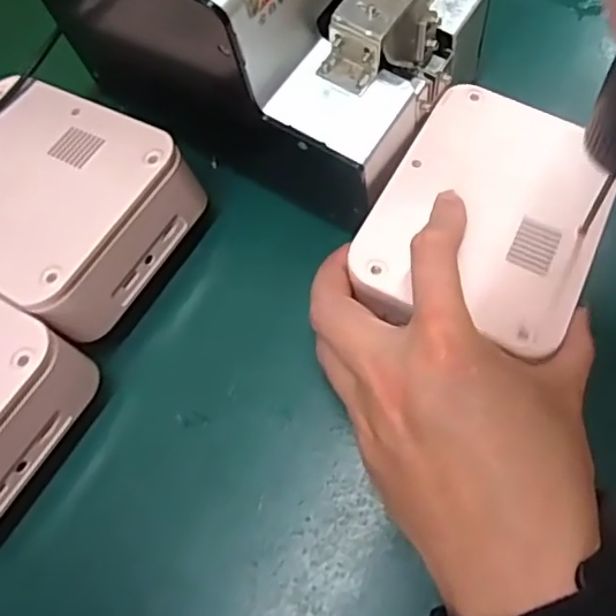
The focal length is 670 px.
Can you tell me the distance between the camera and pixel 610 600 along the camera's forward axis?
0.270 metres

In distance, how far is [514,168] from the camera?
11.85 inches

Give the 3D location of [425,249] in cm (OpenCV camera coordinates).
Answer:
(4.6, -2.3, 25.5)

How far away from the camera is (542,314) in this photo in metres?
0.271

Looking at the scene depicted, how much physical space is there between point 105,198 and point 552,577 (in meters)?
0.234

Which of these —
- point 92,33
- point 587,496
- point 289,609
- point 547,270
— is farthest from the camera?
point 92,33

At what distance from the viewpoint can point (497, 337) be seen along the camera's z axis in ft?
0.876

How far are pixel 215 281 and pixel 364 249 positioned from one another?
4.05 inches

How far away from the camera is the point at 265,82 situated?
11.86 inches

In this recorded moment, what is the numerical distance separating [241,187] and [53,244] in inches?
4.11

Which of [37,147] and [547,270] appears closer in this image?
[547,270]

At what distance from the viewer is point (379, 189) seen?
11.82 inches

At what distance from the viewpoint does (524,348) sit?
0.265m

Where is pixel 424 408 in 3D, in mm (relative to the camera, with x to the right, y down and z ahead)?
(42, 34, 238)

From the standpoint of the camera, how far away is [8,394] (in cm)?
28.7

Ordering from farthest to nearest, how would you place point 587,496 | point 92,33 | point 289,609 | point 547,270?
point 92,33, point 289,609, point 547,270, point 587,496

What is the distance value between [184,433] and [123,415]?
3.1 centimetres

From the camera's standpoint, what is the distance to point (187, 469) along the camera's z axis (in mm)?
331

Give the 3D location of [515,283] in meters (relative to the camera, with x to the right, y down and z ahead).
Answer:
(0.089, -0.011, 0.278)

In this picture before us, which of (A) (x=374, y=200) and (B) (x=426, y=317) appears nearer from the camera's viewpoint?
(B) (x=426, y=317)

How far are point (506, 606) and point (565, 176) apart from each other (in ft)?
0.595

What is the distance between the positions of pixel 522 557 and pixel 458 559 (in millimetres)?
23

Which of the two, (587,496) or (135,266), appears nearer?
(587,496)
